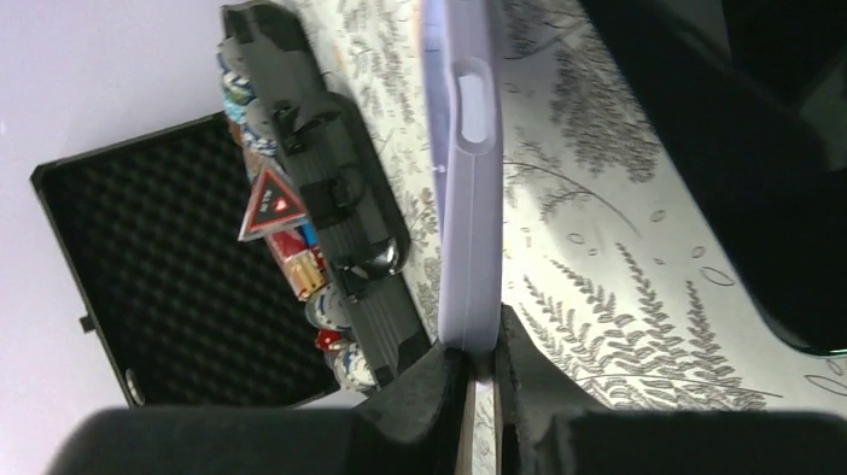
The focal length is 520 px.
**Please estimate the fingertips' distance from the lilac case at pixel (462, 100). In centimetres, please.**
6

